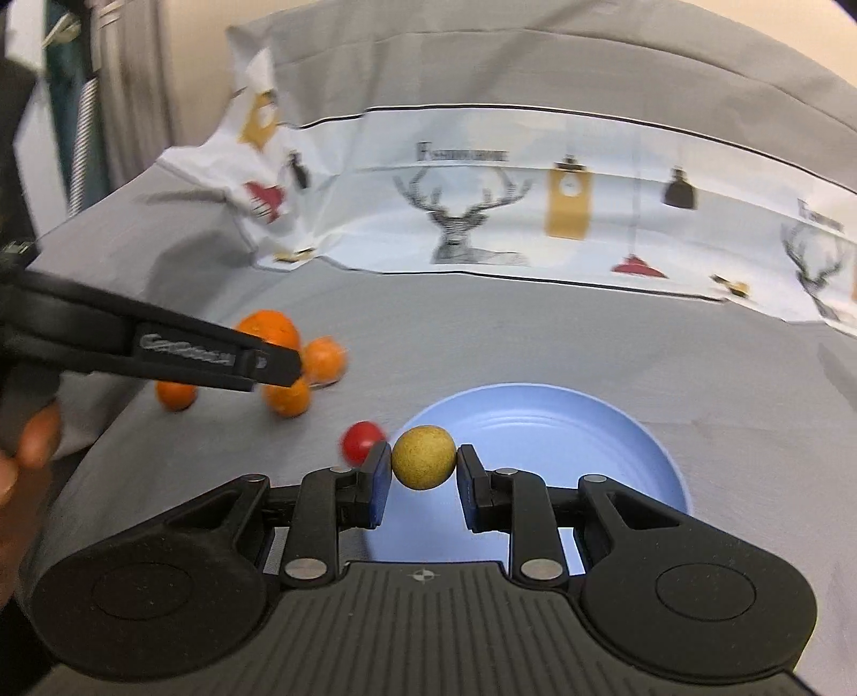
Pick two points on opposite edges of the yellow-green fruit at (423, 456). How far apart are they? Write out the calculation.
Physical span ≈ 2.4 cm
Opposite edges: (423, 425), (423, 490)
Apparent span = 490 − 425 = 65 px
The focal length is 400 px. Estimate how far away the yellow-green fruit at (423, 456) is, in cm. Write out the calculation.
Distance = focal length × physical span / apparent span = 400 × 2.4 / 65 = 14.8 cm
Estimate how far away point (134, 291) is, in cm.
29.9
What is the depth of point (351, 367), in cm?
35.7
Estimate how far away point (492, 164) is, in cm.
51.9
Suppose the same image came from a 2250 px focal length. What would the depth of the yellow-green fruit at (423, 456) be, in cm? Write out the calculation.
Distance = focal length × physical span / apparent span = 2250 × 2.4 / 65 = 83.1 cm
